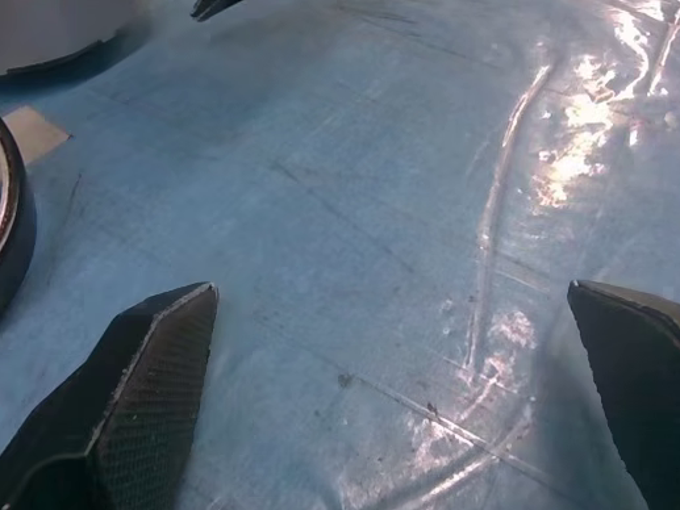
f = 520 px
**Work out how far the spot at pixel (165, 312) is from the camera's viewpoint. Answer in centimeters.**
7.9 centimeters, roughly.

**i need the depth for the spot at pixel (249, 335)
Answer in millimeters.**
109 millimeters or so.

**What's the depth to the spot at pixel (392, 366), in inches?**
It's 4.2 inches away.

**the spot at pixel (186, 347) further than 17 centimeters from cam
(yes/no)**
no

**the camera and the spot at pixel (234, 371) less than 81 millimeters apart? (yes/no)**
no

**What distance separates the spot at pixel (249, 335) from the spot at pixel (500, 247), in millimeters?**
Estimated: 65 millimeters.

